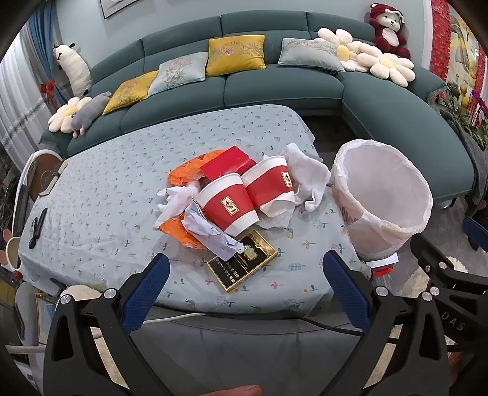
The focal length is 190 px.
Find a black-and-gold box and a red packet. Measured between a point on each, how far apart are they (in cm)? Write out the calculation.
Black-and-gold box: at (242, 263), depth: about 26.8 cm
Red packet: at (227, 162), depth: about 36.2 cm
Gap across the image: about 17.1 cm
Depth gap = 36.2 - 26.8 = 9.4 cm
Distance = sqrt(gap across the image^2 + depth gap^2) = sqrt(17.1^2 + 9.4^2) = 19.5 cm
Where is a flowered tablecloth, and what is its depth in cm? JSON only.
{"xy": [116, 189], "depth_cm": 44.2}
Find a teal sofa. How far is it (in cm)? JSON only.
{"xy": [274, 88], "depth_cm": 85.9}
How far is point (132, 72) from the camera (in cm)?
106.6
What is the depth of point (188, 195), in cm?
33.1
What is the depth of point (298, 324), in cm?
20.0
